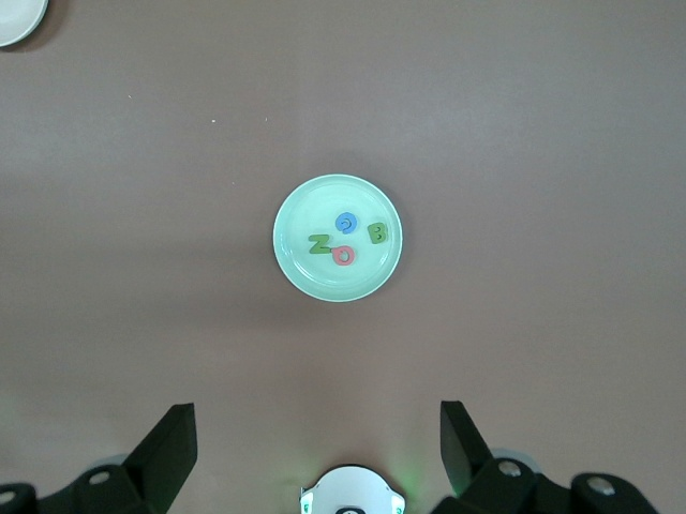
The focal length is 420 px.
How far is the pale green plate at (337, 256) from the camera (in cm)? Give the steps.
Physical size ≈ 19.7 cm
Opposite edges: (273, 238), (401, 238)
Size in the image = 401 - 273 = 128 px
Depth = focal length · physical size / size in the image = 420 · 19.7 / 128 = 64.6 cm
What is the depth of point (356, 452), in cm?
73.6
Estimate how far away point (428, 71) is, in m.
0.606
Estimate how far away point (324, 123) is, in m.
0.627
